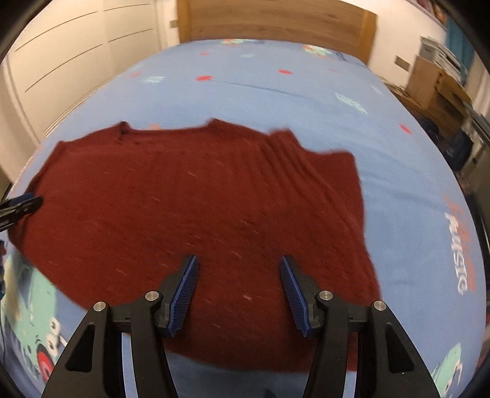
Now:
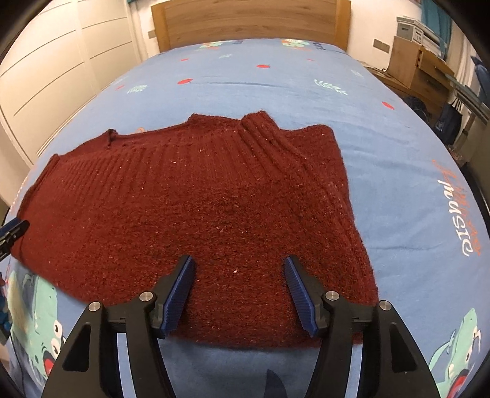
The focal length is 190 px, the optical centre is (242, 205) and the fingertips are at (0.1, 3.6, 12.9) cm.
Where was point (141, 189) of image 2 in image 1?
[153, 199]
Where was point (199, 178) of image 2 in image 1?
[217, 194]
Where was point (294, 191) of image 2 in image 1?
[316, 221]
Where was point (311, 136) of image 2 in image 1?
[334, 161]
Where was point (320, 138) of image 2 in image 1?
[341, 164]
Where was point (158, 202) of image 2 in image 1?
[174, 216]
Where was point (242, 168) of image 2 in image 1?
[263, 189]
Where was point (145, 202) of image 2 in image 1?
[159, 213]
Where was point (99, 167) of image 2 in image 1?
[109, 166]
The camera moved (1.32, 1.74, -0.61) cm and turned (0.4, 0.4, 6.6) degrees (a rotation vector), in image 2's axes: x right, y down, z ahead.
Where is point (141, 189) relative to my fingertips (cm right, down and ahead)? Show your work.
Match in image 1: (153, 199)
Lens distortion: significant, but it mostly cancels in the depth
With the camera's turn undone = (153, 199) rotated by (-0.4, -0.4, -6.6) degrees = (151, 211)
Parallax in y = 211 − 189 = 22 px
Pixels from centre = 211 − 205 = 6 px
Depth = (focal length × move down − pixels from centre × move ahead) / parallax = (190 × 1.74 − 6 × (-0.61)) / 22 = (330.6 − (-3.66)) / 22 = 334.26 / 22 = 15.2 cm
Right of the camera ≈ -9.1 cm
Down from the camera ≈ -1.5 cm
Offset = (right, down, depth) − fingertips = (-9.1, -1.5, 15.2) − (0.1, 3.6, 12.9) = (-9.2, -5.1, 2.3) cm
Would closing now pinch that exact spot? no
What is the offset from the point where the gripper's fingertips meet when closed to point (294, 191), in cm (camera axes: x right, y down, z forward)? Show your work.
Match in image 1: (316, 221)
Lens distortion: small
With the camera's turn undone = (316, 221) rotated by (-0.4, -0.4, -6.6) degrees = (316, 214)
Parallax in y = 214 − 191 = 23 px
Pixels from centre = 214 − 205 = 9 px
Depth = (focal length × move down − pixels from centre × move ahead) / parallax = (190 × 1.74 − 9 × (-0.61)) / 23 = (330.6 − (-5.49)) / 23 = 336.09 / 23 = 14.6 cm
Right of the camera = (x − centre x) × depth / focal length = (294 − 242) × 14.6 / 190 = 4.0 cm
Down from the camera = (y − centre y) × depth / focal length = (191 − 205) × 14.6 / 190 = -1.1 cm
Offset = (right, down, depth) − fingertips = (4.0, -1.1, 14.6) − (0.1, 3.6, 12.9) = (3.9, -4.7, 1.7) cm
Would closing now pinch that exact spot? no
